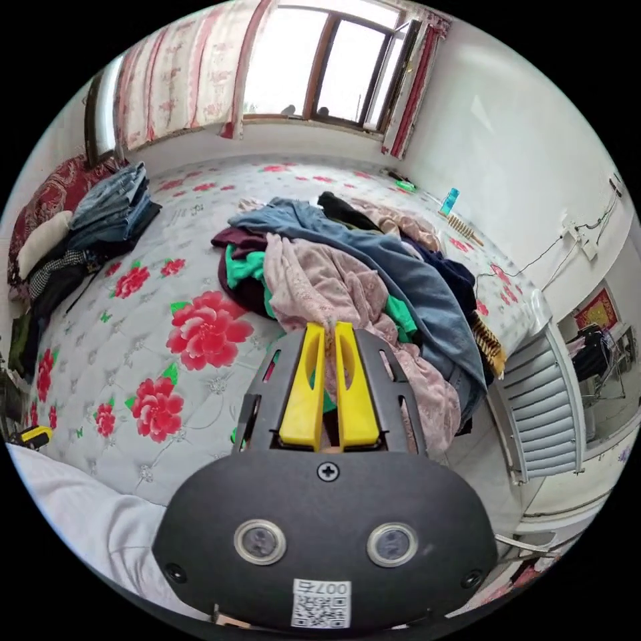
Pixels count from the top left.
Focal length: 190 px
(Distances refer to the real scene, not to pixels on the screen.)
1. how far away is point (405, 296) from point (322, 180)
119.2 cm
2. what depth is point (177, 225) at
59.7 cm
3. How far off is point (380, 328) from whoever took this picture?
36.3 cm
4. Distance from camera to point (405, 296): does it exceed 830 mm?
No
